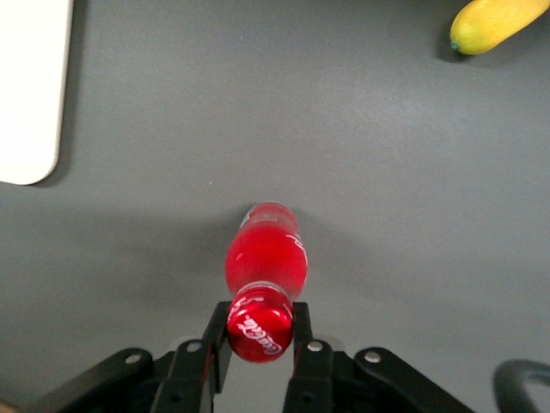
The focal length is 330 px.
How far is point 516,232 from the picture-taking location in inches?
13.67

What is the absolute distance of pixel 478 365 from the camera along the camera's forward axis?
368mm

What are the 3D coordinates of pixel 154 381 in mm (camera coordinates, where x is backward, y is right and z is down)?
(-93, -35, 50)

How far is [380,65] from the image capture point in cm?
32.2

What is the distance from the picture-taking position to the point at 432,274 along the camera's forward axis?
1.157 ft

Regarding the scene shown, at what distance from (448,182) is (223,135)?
0.23 metres

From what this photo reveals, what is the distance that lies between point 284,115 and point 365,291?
0.663 feet

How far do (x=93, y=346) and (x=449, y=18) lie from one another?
50.0 cm

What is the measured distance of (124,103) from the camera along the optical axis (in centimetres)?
32.4

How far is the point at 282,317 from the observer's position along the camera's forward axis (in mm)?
124

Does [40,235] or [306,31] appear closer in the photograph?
[306,31]

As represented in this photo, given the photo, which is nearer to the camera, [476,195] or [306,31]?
[306,31]

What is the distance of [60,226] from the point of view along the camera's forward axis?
1.116 feet

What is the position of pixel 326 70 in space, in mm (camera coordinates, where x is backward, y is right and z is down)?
(-322, 47, -133)

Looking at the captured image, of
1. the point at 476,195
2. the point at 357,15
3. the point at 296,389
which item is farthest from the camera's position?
the point at 476,195

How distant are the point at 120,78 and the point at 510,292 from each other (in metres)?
0.46

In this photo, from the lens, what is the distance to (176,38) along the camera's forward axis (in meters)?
0.32

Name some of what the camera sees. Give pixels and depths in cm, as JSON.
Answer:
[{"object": "coke bottle", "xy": [266, 258], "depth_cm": 16.9}, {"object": "yellow lemon", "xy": [498, 21], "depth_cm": 27.4}, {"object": "cream-beige tray", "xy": [27, 85], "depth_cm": 32.0}]
